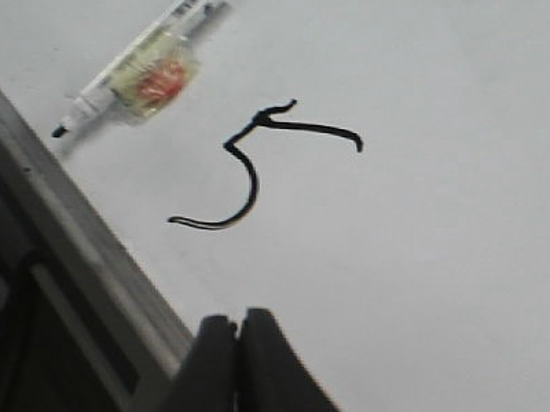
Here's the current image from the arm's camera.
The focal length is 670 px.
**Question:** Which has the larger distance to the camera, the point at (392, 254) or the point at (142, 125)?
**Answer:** the point at (142, 125)

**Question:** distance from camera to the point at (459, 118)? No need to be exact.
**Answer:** 12 in

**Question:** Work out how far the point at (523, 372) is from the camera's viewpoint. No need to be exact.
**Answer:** 10 in

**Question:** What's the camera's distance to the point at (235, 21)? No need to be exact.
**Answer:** 15 in

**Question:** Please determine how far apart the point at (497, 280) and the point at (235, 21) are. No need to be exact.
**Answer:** 8 in

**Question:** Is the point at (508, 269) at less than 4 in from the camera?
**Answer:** nope

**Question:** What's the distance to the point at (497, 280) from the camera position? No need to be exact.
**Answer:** 11 in

